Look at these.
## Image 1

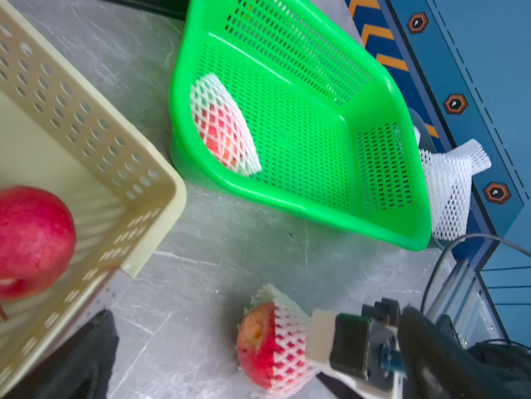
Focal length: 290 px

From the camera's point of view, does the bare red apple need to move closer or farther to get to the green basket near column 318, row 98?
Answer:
farther
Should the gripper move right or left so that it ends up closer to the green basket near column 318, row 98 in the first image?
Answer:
right
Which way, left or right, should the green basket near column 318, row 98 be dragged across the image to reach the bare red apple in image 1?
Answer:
left
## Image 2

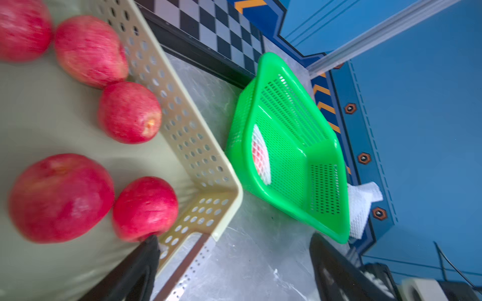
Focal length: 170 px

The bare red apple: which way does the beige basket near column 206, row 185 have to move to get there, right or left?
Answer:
left
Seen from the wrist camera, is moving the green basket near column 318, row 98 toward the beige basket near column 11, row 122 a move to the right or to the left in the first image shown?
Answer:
left
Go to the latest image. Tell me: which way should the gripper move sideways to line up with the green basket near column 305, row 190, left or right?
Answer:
right
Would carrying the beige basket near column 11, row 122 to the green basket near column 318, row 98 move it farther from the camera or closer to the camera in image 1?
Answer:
farther
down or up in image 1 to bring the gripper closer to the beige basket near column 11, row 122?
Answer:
up
